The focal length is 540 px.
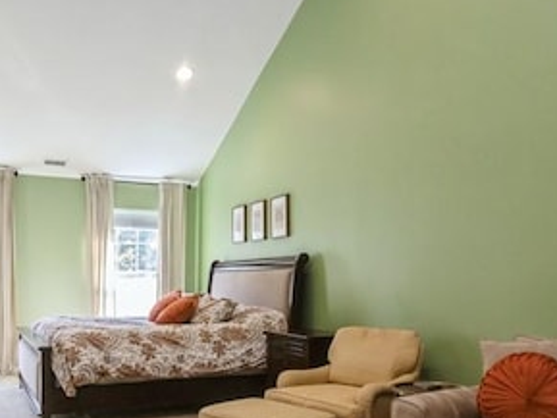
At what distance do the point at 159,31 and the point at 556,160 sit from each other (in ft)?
11.0

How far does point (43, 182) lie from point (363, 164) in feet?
13.4

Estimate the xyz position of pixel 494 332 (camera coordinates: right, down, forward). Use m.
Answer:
(1.21, 0.72, 3.18)

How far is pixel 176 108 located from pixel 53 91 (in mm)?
1264

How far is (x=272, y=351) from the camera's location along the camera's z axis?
4.26 meters

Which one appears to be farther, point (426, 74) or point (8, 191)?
point (8, 191)

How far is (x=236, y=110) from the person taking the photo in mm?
6021

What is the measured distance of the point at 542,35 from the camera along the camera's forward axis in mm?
3119

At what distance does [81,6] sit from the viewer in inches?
175

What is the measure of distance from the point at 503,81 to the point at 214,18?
2634 millimetres

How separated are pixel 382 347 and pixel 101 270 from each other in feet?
13.4

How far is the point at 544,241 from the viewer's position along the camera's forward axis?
3.01 metres

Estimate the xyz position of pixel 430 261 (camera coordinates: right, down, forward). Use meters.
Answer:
(0.96, 0.36, 3.62)

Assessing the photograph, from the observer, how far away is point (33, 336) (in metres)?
4.32

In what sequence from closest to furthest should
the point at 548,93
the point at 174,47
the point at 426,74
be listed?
the point at 548,93 → the point at 426,74 → the point at 174,47

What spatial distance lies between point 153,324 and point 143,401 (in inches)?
30.6

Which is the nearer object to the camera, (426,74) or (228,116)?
(426,74)

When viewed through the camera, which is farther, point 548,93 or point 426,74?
point 426,74

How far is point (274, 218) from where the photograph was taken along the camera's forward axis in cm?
526

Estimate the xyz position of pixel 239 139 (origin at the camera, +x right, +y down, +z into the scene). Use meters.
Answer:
(-0.46, -0.74, 6.02)

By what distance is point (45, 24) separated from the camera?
14.8 feet

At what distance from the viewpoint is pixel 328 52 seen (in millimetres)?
4682

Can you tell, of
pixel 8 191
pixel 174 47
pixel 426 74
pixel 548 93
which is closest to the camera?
pixel 548 93
